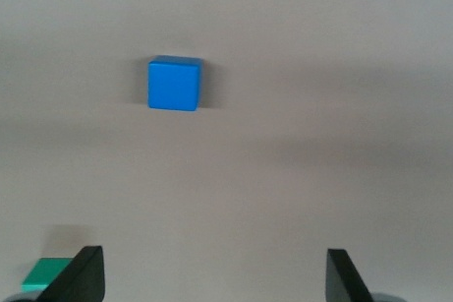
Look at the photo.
can u tell if the blue block @ (173, 76) is left or right of gripper
Answer: Left.
To aim at the blue block @ (173, 76), must I shift up or down in what my camera sees?
Answer: Up.
Suppose you drive the end effector forward by 59 centimetres. Would you still come up short of the blue block @ (173, 76)? (yes/no)
Answer: No.
